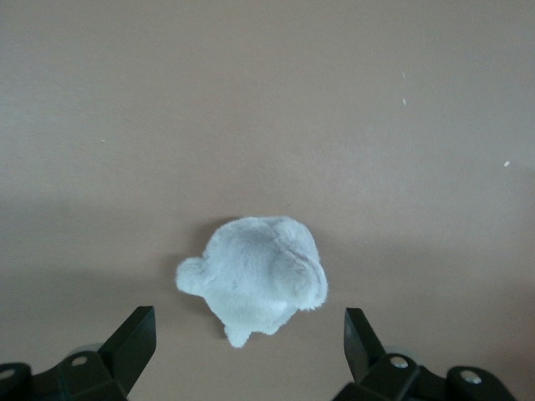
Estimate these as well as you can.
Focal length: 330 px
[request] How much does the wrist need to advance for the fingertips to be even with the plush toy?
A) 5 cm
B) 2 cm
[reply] A) 5 cm
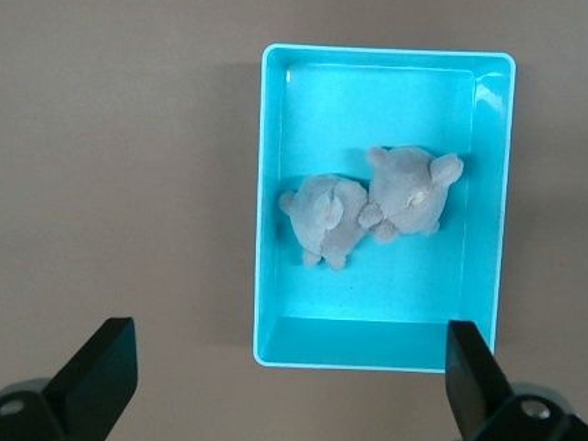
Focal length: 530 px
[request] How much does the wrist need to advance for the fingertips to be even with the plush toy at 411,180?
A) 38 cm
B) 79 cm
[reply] A) 38 cm
